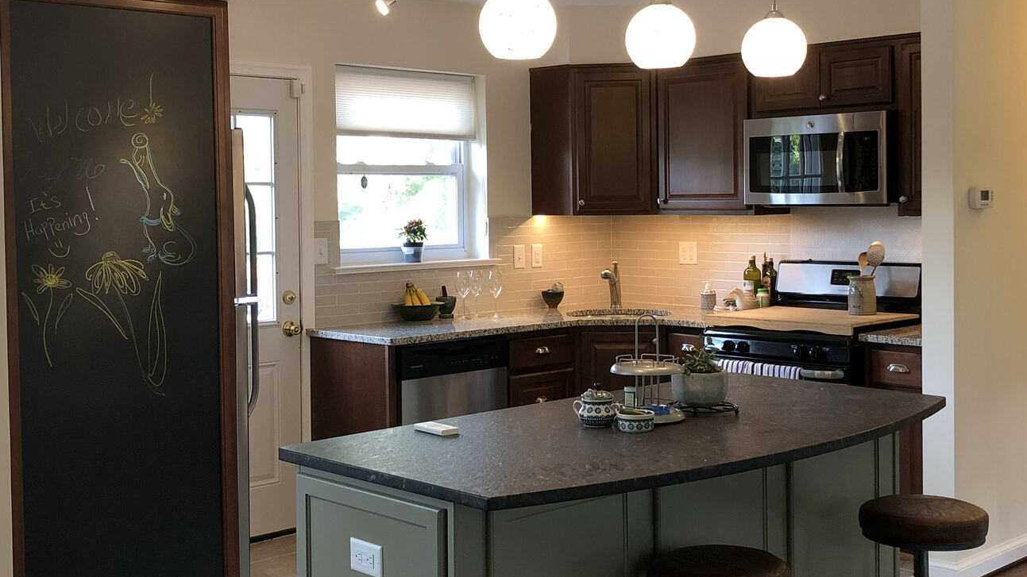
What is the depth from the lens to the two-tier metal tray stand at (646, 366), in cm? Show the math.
Edges: (639, 318), (655, 424)
Actual size parallel to the image plane ≈ 30.1 cm
Size in pixels = sqrt((655 - 639)^2 + (424 - 318)^2) = 107 px
Focal length ≈ 1210 px
Depth = focal length * actual size / size in pixels = 1210 * 30.1 / 107 = 340.4 cm
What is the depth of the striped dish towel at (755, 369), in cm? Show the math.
Edges: (720, 364), (799, 373)
Actual size parallel to the image plane ≈ 35.4 cm
Size in pixels = sqrt((799 - 720)^2 + (373 - 364)^2) = 80 px
Depth = focal length * actual size / size in pixels = 1210 * 35.4 / 80 = 535.4 cm
